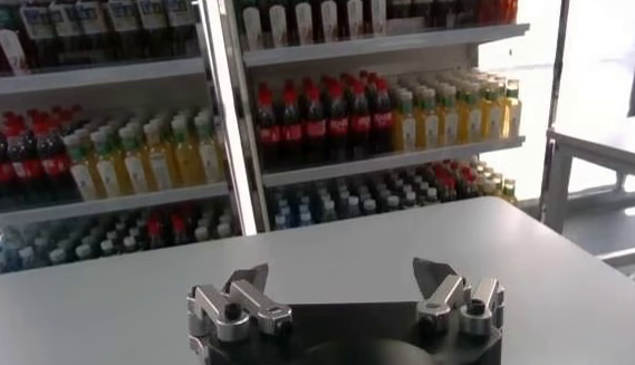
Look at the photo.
Estimate the distance between the camera and pixel x=103, y=294.
1: 307 millimeters
2: 512 millimeters
2
Estimate the distance between the camera and pixel x=60, y=253.
1: 736 millimeters
2: 1159 millimeters
2
Estimate the distance between the camera and pixel x=439, y=84.
1: 2332 millimeters
2: 1221 millimeters
2
Estimate the distance between the camera and pixel x=325, y=17.
1: 523 millimeters
2: 1080 millimeters
2
Estimate the distance between the camera and pixel x=282, y=275.
1: 507 millimeters
2: 1160 millimeters
3: 767 millimeters
4: 1754 millimeters
1
Estimate the distance between the camera and pixel x=503, y=333.
1: 208 millimeters
2: 367 millimeters
2
camera to pixel x=40, y=40 distance pls
1: 1007 millimeters
2: 2027 millimeters
1
What's the straight distance from pixel x=60, y=253 over to pixel x=325, y=17?
1: 282 millimeters
2: 1088 millimeters
3: 694 millimeters
4: 442 millimeters
2
